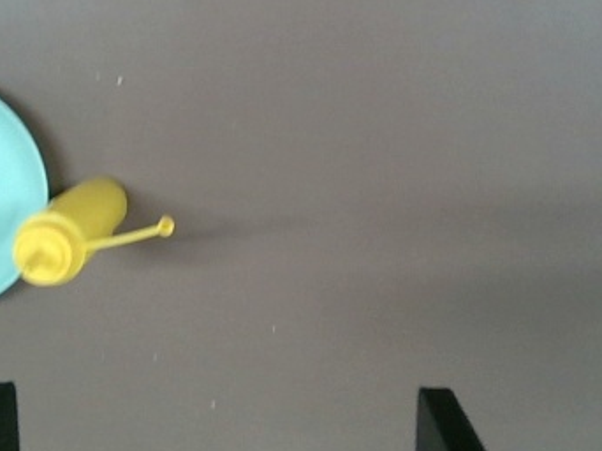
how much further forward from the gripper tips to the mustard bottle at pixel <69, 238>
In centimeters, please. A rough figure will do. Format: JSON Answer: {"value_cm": 26}
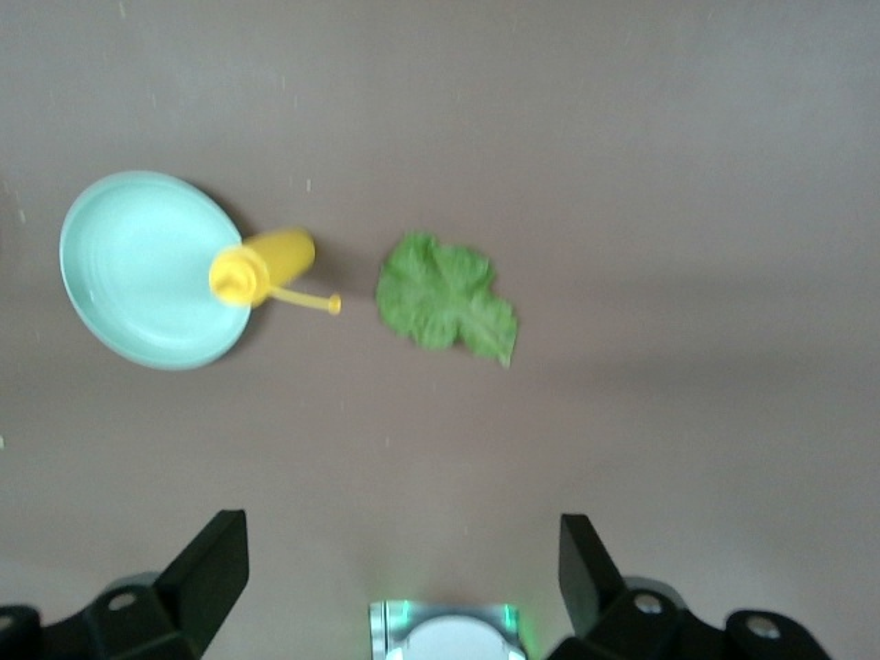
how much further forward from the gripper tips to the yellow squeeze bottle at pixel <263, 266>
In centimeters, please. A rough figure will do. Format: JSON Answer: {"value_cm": 26}
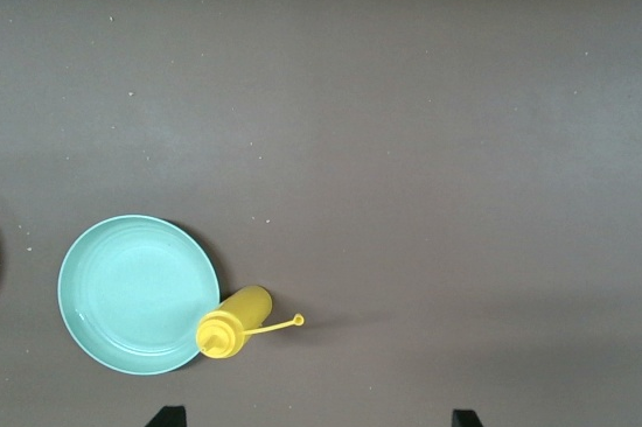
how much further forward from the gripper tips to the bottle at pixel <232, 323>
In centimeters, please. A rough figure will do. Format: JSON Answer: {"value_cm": 26}
